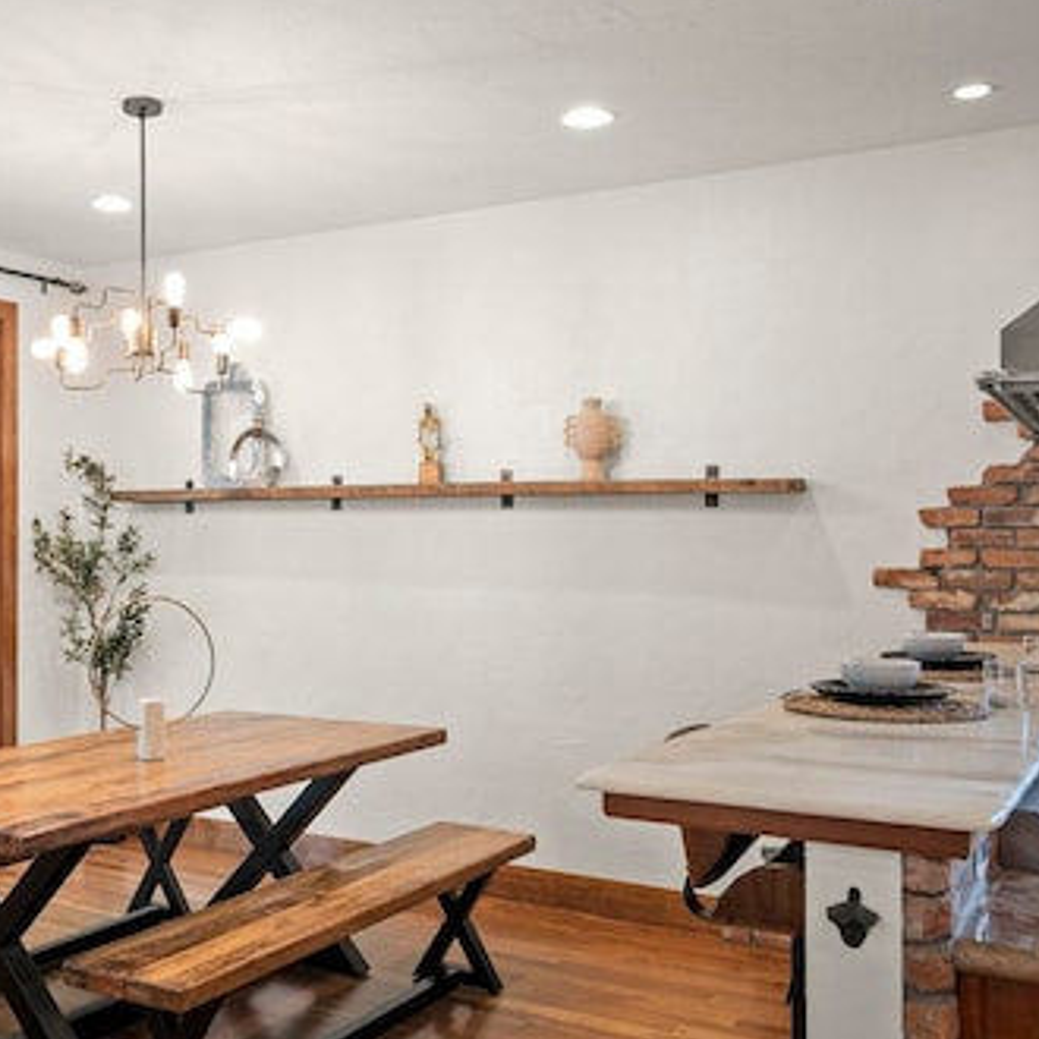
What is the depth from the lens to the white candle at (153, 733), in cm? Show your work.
Edge pixels: (153, 697), (149, 761)
Real span across the view ~ 17.1 cm
Span in pixels = sqrt((153 - 149)**2 + (761 - 697)**2) = 64 px
Focal length ~ 1280 px
Depth = focal length * real span / span in pixels = 1280 * 17.1 / 64 = 342.0 cm
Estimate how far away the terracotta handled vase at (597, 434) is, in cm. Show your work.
Edge pixels: (594, 396), (593, 482)
Real span across the view ~ 29.7 cm
Span in pixels = sqrt((594 - 593)**2 + (482 - 396)**2) = 86 px
Depth = focal length * real span / span in pixels = 1280 * 29.7 / 86 = 442.0 cm
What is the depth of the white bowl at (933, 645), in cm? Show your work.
Edge pixels: (899, 649), (968, 642)
Real span across the view ~ 16.0 cm
Span in pixels = sqrt((968 - 899)**2 + (649 - 642)**2) = 69 px
Depth = focal length * real span / span in pixels = 1280 * 16.0 / 69 = 296.8 cm
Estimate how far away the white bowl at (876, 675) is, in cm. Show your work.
Edge pixels: (840, 675), (921, 675)
Real span across the view ~ 15.2 cm
Span in pixels = 921 - 840 = 81 px
Depth = focal length * real span / span in pixels = 1280 * 15.2 / 81 = 240.2 cm
